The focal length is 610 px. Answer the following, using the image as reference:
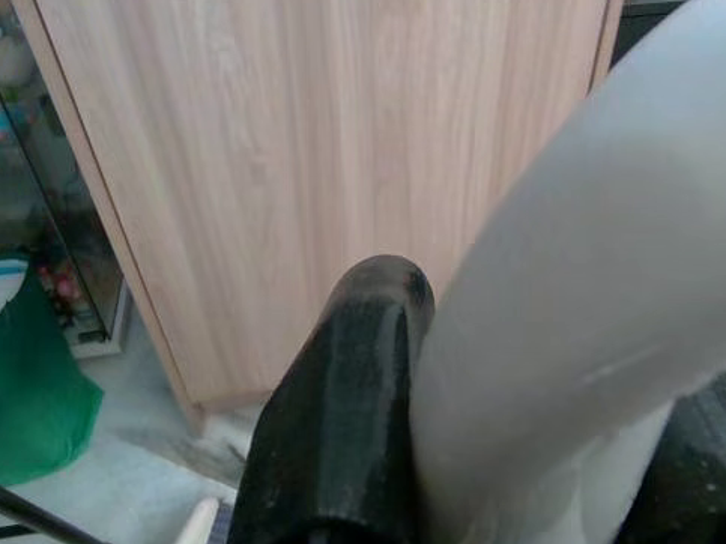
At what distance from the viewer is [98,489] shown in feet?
2.91

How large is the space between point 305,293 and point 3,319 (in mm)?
405

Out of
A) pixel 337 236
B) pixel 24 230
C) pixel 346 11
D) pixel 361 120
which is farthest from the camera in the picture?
pixel 24 230

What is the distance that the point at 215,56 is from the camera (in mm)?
566

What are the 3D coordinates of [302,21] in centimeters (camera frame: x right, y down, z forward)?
(-5.4, -23.1, 55.9)

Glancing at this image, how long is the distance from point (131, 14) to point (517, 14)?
0.36 metres

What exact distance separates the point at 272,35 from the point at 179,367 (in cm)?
47.1

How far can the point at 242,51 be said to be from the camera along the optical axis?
22.38 inches

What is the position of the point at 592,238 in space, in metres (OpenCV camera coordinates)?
(0.025, -0.004, 0.064)

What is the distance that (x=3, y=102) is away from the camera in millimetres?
802

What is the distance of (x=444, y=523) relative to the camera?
6.6 cm

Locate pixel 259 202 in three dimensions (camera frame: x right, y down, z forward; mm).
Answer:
(-114, -78, 682)

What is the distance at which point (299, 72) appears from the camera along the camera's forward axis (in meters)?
0.59

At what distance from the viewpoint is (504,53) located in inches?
24.38

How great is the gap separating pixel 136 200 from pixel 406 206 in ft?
0.99

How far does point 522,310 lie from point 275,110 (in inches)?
22.76

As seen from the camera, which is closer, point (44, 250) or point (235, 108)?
point (235, 108)

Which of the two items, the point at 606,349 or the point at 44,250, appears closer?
the point at 606,349

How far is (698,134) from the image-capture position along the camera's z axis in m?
0.06

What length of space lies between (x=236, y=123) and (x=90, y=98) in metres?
0.13

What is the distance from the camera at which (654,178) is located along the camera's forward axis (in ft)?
0.20

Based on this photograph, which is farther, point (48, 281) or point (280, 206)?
point (48, 281)

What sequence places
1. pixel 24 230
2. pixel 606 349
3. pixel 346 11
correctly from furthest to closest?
pixel 24 230
pixel 346 11
pixel 606 349
